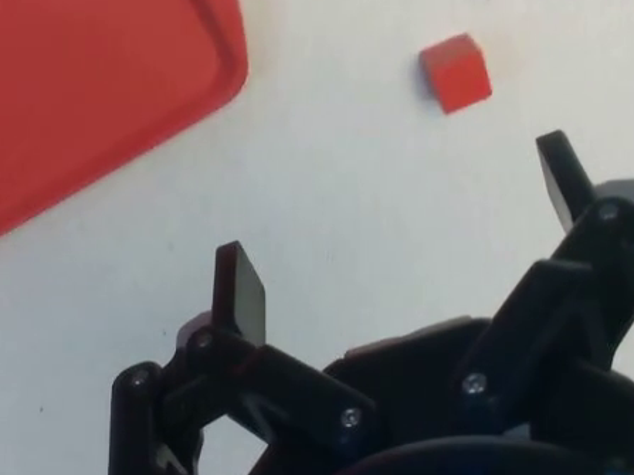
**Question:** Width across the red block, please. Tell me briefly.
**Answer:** Roughly 31 mm.

